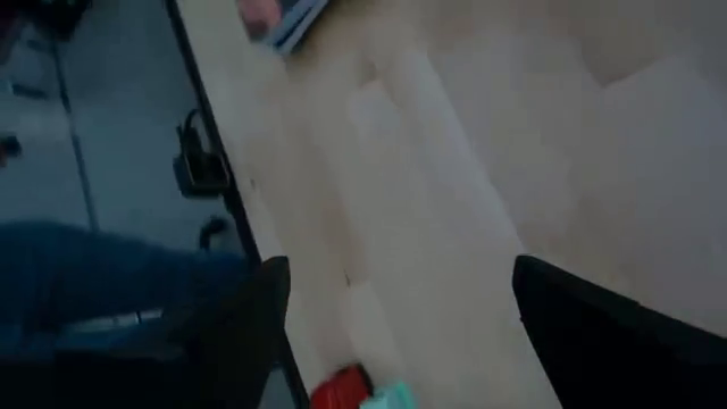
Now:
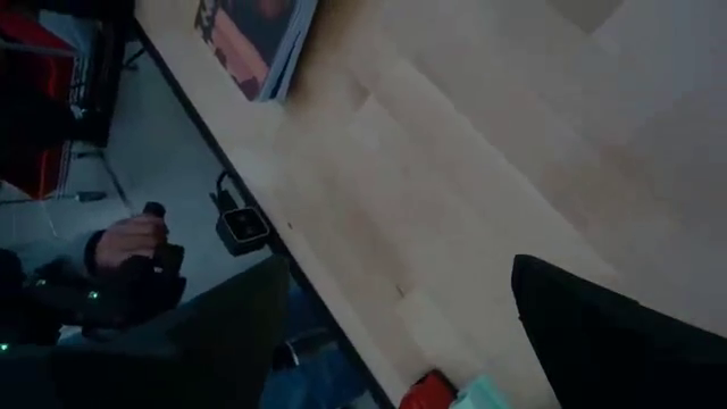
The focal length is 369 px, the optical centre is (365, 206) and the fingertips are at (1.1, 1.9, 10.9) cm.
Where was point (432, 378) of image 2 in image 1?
[353, 372]
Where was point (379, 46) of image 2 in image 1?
[400, 29]
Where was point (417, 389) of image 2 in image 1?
[336, 378]
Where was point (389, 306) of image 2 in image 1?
[332, 292]
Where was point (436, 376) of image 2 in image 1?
[358, 370]
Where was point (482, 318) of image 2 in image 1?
[419, 324]
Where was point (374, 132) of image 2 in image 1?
[370, 113]
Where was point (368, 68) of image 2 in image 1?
[383, 48]
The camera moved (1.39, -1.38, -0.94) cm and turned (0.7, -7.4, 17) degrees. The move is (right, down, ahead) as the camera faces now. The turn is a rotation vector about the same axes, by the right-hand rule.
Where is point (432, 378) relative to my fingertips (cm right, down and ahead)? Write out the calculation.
Match in image 1: (353, 372)
Lens distortion: small
Without the rotation = (353, 372) rotated by (-0.7, 7.4, -17) degrees = (451, 369)
Parallax in x = 451 - 432 = 19 px
Pixels from centre = 451 - 365 = 86 px
Depth = (focal length · move right - pixels from centre · move ahead) / parallax = (369 · 1.39 - 86 · (-0.94)) / 19 = (512.91 - (-80.84)) / 19 = 593.75 / 19 = 31.2 cm
Right of the camera = (x - centre x) · depth / focal length = (432 - 365) · 31.2 / 369 = 5.7 cm
Down from the camera = (y - centre y) · depth / focal length = (378 - 206) · 31.2 / 369 = 14.5 cm
From the fingertips = (right, down, depth) - fingertips = (5.7, 14.5, 31.2) - (1.1, 1.9, 10.9) = (4.6, 12.6, 20.3) cm
Between the fingers? no
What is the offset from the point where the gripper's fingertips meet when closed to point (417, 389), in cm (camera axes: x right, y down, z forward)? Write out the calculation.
Match in image 1: (336, 378)
Lens distortion: small
Without the rotation = (336, 378) rotated by (-0.7, 7.4, -17) degrees = (436, 379)
Parallax in x = 436 - 417 = 19 px
Pixels from centre = 436 - 365 = 71 px
Depth = (focal length · move right - pixels from centre · move ahead) / parallax = (369 · 1.39 - 71 · (-0.94)) / 19 = (512.91 - (-66.74)) / 19 = 579.65 / 19 = 30.5 cm
Right of the camera = (x - centre x) · depth / focal length = (417 - 365) · 30.5 / 369 = 4.3 cm
Down from the camera = (y - centre y) · depth / focal length = (389 - 206) · 30.5 / 369 = 15.1 cm
From the fingertips = (right, down, depth) - fingertips = (4.3, 15.1, 30.5) - (1.1, 1.9, 10.9) = (3.2, 13.2, 19.6) cm
Between the fingers? no
